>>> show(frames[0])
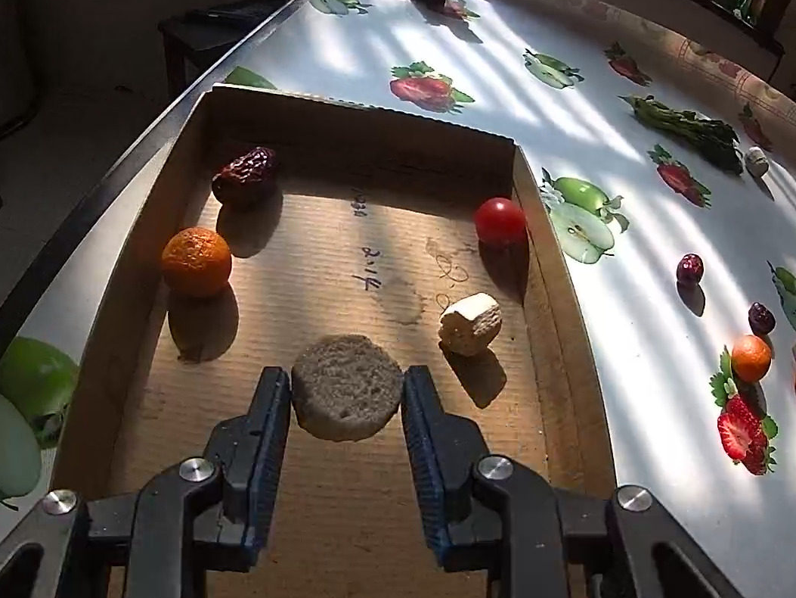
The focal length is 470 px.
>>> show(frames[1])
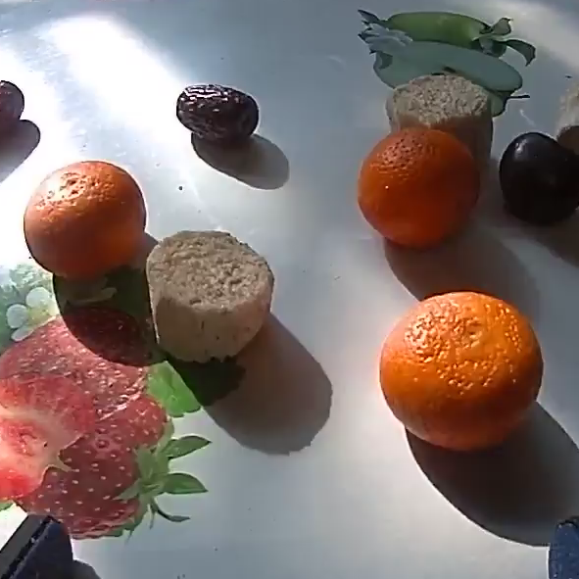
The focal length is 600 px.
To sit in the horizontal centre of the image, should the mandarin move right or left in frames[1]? left
